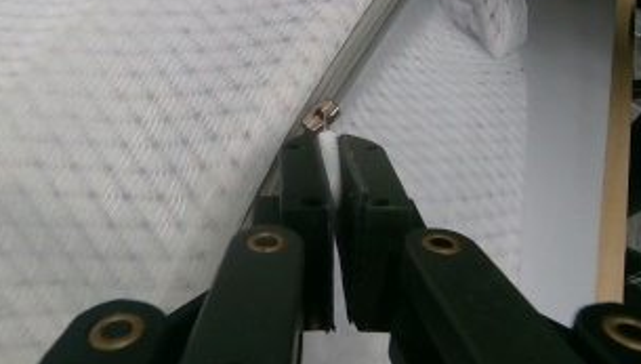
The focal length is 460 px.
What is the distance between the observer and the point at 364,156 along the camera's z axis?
0.103 meters

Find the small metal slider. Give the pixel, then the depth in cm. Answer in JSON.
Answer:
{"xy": [326, 116], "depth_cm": 14.6}

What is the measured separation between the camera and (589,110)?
23.4 centimetres

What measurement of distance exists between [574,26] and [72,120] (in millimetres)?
259

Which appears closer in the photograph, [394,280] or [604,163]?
[394,280]

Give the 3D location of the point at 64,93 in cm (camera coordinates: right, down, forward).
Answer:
(-8.4, -2.9, 14.5)

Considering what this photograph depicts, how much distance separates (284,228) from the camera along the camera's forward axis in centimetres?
8.0

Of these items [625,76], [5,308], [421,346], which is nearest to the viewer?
[421,346]

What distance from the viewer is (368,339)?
143 mm

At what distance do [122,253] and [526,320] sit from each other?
110 mm

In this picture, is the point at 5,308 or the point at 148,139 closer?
the point at 5,308

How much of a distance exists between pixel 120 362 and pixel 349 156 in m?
0.065

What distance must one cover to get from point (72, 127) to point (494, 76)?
0.178 meters

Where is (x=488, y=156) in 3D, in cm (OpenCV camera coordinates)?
(7.1, -1.1, 19.7)

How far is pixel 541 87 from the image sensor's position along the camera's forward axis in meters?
0.229

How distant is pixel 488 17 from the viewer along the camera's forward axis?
0.209 metres

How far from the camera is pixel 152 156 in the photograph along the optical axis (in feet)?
0.468

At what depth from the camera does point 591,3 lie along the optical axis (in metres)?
0.275
